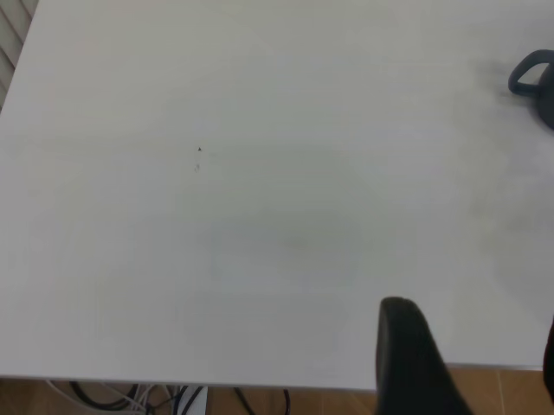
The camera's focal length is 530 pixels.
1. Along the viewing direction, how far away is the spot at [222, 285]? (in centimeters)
50.2 cm
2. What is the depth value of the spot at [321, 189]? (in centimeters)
54.5 cm
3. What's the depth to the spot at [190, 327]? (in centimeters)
48.5 cm
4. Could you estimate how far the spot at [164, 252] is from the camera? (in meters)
0.518 m
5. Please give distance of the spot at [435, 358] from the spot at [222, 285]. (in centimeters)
41.5 cm
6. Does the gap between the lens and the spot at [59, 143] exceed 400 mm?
Yes
